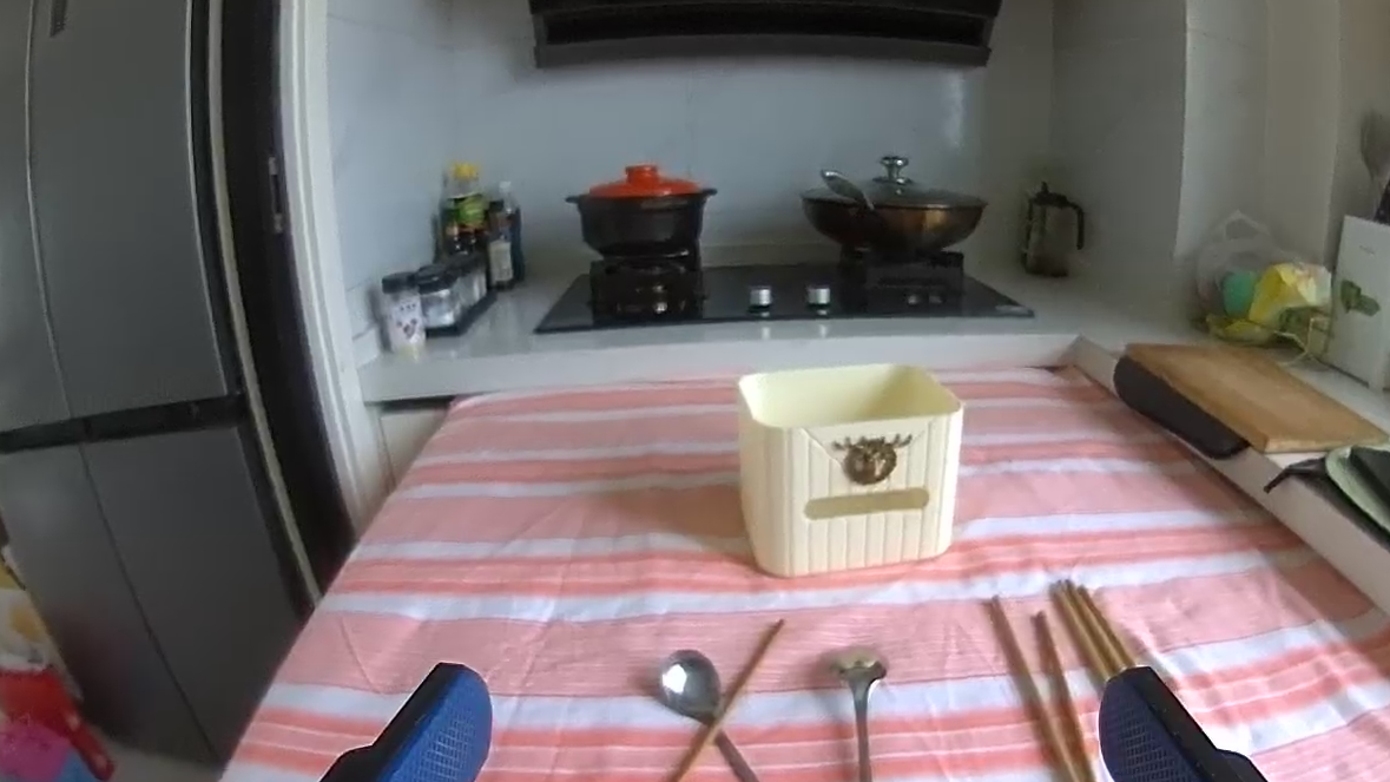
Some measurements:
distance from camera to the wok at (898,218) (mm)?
The depth is 1080 millimetres.

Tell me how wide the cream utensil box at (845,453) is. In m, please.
I'd estimate 0.165 metres.

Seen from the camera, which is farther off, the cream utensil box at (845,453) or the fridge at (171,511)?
Farther: the fridge

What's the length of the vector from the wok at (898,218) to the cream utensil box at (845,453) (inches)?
The distance is about 26.9 inches.

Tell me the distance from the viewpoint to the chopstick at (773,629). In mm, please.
Roughly 501 millimetres.

